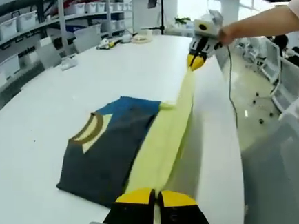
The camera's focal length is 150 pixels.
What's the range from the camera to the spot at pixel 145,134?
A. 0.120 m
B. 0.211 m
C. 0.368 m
C
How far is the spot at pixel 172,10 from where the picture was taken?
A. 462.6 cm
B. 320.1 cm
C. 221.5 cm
A
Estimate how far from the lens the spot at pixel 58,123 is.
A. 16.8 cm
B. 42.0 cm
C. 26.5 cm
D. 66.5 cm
B
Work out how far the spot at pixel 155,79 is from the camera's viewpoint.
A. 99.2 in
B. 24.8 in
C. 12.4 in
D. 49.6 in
B
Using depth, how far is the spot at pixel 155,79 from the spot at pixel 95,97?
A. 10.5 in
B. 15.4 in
A
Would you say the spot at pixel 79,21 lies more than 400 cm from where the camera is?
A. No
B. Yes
A
